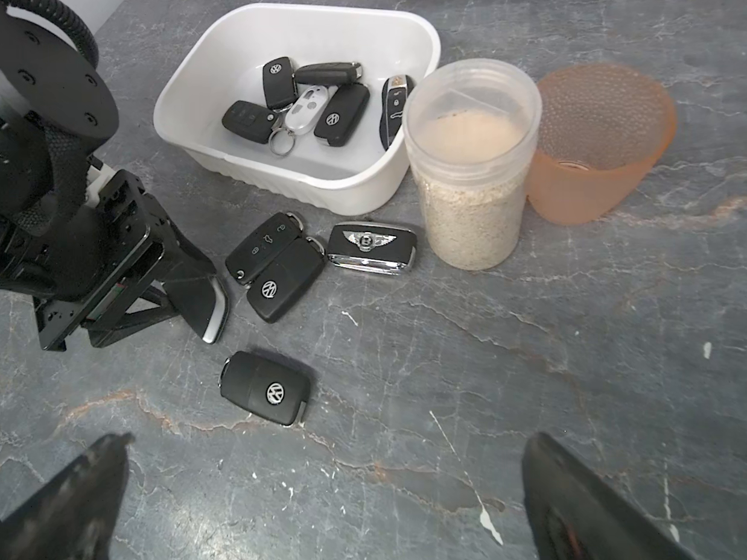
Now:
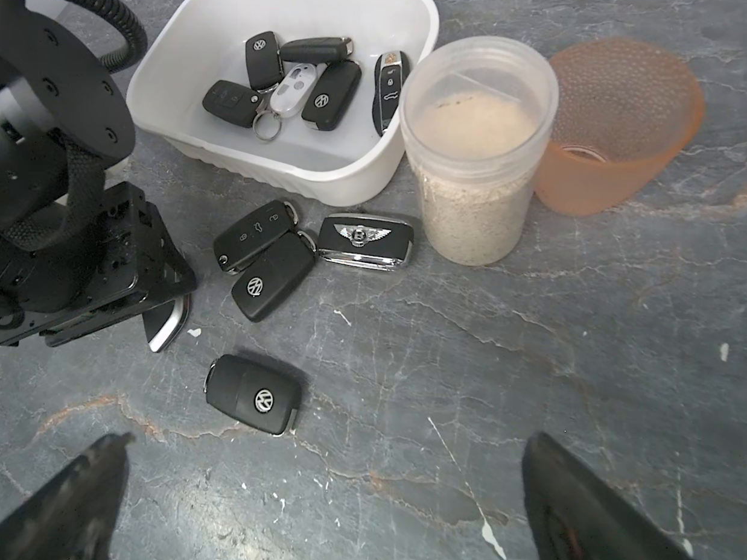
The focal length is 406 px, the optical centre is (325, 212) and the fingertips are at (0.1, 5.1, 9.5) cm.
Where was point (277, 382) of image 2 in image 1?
[288, 376]
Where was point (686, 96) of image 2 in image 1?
[662, 113]
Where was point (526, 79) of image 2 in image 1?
[514, 95]
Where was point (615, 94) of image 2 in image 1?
[601, 113]
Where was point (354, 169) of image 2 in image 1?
[362, 178]
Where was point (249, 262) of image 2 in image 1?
[263, 266]
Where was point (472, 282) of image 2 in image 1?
[472, 285]
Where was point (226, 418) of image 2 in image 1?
[239, 411]
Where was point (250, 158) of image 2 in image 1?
[266, 168]
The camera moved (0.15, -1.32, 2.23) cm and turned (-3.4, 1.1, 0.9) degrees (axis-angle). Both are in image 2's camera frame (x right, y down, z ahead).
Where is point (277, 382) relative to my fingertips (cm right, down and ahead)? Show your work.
In image 1: (288, 376)
Lens distortion: small
Without the rotation = (288, 376) rotated by (3.4, -1.1, -0.9) degrees = (283, 349)
Disparity in y = 349 - 382 = -33 px
Pixels from centre = 349 - 212 = 137 px
Depth = (focal length × move down - pixels from centre × move ahead) / disparity = (406 × (-1.32) - 137 × 2.23) / (-33) = (-535.92 - 305.51) / (-33) = -841.43 / (-33) = 25.5 cm
Right of the camera ≈ -3.0 cm
Down from the camera ≈ 10.0 cm
Offset = (right, down, depth) - fingertips = (-3.0, 10.0, 25.5) - (0.1, 5.1, 9.5) = (-3.1, 4.9, 16.0) cm
Between the fingers? no
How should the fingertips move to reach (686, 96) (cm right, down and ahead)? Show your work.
In image 1: (662, 113)
Lens distortion: small
Without the rotation = (662, 113) rotated by (3.4, -1.1, -0.9) degrees = (653, 84)
Disparity in x = 653 - 686 = -33 px
Pixels from centre = 653 - 325 = 328 px
Depth = (focal length × move right - pixels from centre × move ahead) / disparity = (406 × 0.15 - 328 × 2.23) / (-33) = (60.9 - 731.44) / (-33) = -670.54 / (-33) = 20.3 cm
Right of the camera ≈ 18.2 cm
Down from the camera ≈ -5.4 cm
Offset = (right, down, depth) - fingertips = (18.2, -5.4, 20.3) - (0.1, 5.1, 9.5) = (18.1, -10.5, 10.8) cm
Between the fingers? no
